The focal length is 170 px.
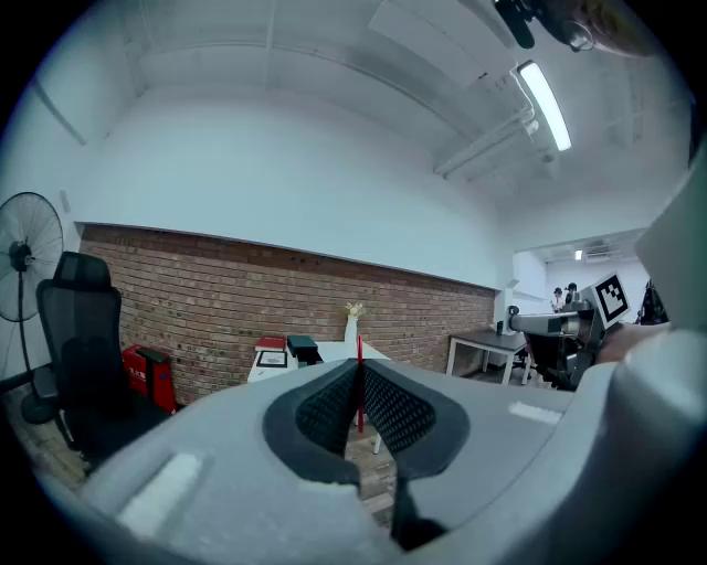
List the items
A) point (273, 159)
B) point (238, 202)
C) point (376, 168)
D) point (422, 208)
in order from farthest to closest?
1. point (422, 208)
2. point (376, 168)
3. point (273, 159)
4. point (238, 202)

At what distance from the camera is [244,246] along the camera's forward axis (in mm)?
1096

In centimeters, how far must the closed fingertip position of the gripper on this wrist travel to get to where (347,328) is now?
125.6

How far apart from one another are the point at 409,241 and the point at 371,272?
1.565 feet

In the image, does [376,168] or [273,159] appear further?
[376,168]

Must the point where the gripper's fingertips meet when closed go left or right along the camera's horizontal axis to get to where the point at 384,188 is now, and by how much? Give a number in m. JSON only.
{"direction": "right", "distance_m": 0.271}

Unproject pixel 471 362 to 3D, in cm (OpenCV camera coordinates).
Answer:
(180.3, 129.5, 215.2)

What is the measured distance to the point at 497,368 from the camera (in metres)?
2.254

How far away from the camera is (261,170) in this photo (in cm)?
102.4

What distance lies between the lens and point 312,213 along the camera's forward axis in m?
1.175

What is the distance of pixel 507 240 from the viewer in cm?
269.6

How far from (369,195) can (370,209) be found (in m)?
0.132

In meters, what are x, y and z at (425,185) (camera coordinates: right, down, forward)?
(0.817, -1.103, 1.715)

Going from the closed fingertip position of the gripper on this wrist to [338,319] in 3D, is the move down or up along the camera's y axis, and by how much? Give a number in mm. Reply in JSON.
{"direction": "down", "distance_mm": 275}

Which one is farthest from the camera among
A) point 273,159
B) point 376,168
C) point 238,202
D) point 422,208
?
point 422,208

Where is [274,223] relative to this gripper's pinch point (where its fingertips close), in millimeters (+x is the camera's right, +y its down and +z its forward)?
(-574, -449, 952)

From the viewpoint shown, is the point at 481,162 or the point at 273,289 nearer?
the point at 273,289

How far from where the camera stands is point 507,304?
239.7 cm

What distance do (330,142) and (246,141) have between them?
0.726 metres

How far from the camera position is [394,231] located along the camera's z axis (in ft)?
4.845

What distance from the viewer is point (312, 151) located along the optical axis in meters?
1.190

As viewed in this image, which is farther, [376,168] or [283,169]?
[376,168]

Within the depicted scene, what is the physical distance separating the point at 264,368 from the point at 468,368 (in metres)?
2.796

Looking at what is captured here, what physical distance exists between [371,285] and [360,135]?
1551 mm

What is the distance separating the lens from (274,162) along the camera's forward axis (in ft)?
3.493

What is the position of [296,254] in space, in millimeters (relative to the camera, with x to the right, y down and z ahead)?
(-462, -201, 1253)

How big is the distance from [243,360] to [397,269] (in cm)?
155.0
